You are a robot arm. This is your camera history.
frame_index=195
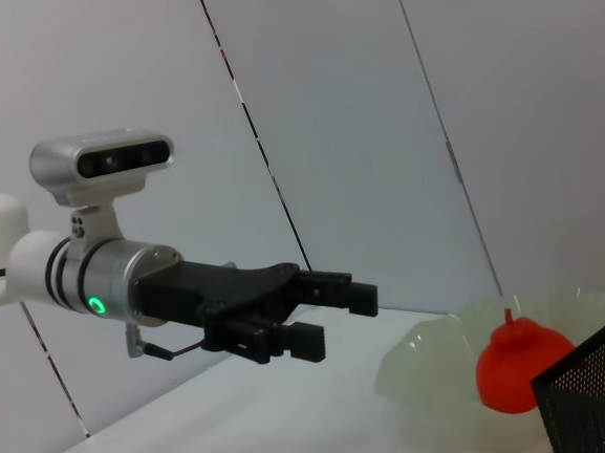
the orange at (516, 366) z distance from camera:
19.5 in
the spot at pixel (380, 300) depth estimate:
36.3 in
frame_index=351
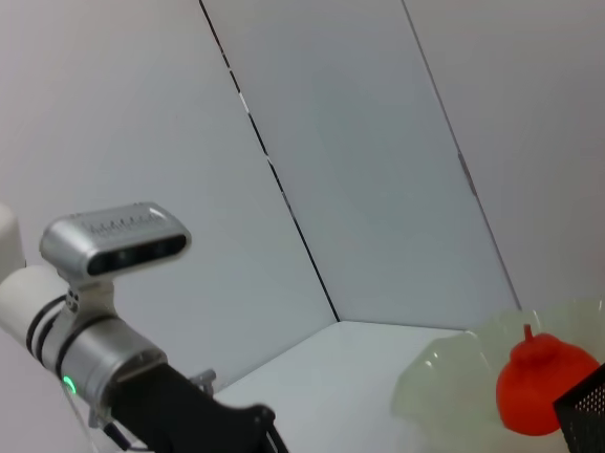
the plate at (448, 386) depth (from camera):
22.7 in
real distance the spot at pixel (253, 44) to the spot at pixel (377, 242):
13.0 in
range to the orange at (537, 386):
18.6 in
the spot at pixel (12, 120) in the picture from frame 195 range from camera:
33.5 in
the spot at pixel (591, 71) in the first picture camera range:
20.2 in
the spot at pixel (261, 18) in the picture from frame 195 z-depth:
34.1 in
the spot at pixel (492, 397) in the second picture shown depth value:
22.4 in
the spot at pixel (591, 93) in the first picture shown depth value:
20.5 in
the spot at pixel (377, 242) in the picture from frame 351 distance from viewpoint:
33.6 in
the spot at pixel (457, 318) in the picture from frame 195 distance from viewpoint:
24.9 in
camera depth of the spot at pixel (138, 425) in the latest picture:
16.4 in
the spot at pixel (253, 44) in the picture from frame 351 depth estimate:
35.5 in
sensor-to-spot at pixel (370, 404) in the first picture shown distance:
25.4 in
